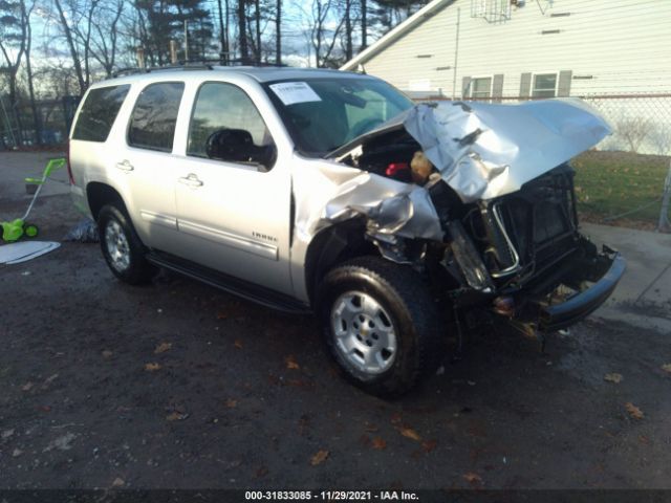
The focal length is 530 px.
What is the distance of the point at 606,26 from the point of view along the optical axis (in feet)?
52.4

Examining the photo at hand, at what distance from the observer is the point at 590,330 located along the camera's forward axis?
427 cm

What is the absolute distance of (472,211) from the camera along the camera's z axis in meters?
3.04

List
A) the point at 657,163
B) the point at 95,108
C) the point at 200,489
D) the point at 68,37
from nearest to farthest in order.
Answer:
1. the point at 200,489
2. the point at 95,108
3. the point at 657,163
4. the point at 68,37

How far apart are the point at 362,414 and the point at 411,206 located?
1.29 metres

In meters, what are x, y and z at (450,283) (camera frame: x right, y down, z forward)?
(0.69, 0.19, 3.21)

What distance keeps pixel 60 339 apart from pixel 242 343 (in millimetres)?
1512

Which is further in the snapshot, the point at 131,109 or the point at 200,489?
the point at 131,109

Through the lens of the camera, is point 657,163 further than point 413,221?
Yes

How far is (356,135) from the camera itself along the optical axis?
12.6 feet

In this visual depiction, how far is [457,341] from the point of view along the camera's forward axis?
11.3 ft

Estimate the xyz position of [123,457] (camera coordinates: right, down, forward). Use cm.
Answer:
(-114, 111, 287)

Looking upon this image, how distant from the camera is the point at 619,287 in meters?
5.04

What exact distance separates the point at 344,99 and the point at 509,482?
110 inches

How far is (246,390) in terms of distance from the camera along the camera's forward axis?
3492 mm

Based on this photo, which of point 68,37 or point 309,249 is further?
point 68,37

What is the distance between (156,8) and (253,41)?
6.67 metres

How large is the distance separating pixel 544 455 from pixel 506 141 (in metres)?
1.67

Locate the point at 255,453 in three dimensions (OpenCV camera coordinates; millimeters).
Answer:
(-434, 1092, 2883)

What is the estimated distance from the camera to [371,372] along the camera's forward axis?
328 centimetres

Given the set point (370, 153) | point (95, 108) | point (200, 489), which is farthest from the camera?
point (95, 108)

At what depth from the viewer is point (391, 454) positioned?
2852mm

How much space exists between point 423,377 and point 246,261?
61.8 inches
